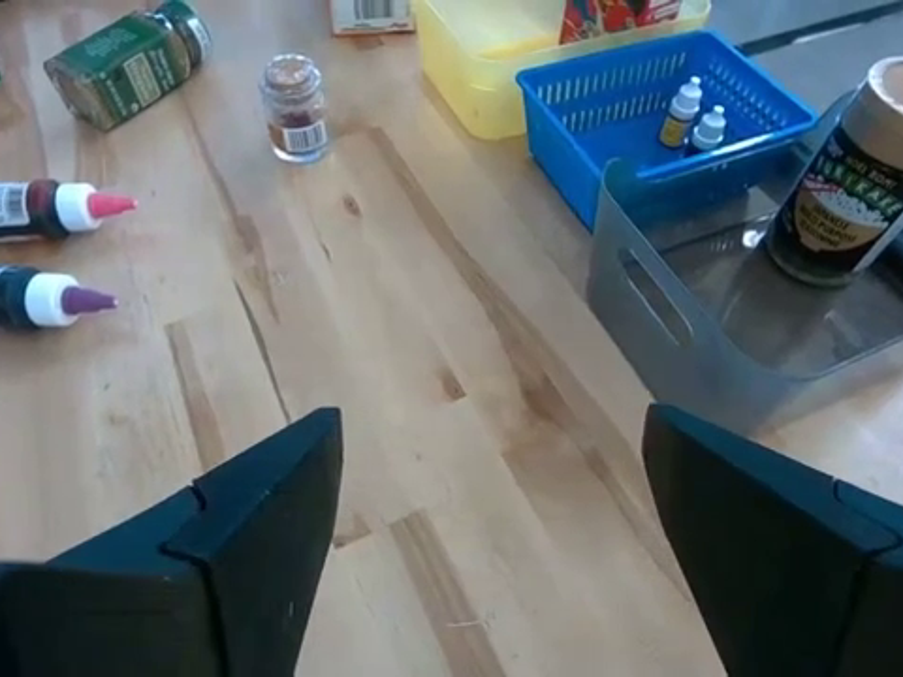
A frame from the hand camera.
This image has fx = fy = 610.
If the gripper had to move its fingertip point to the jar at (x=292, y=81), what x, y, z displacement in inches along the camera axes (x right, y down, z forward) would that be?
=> (-4.2, -6.9, 10.5)
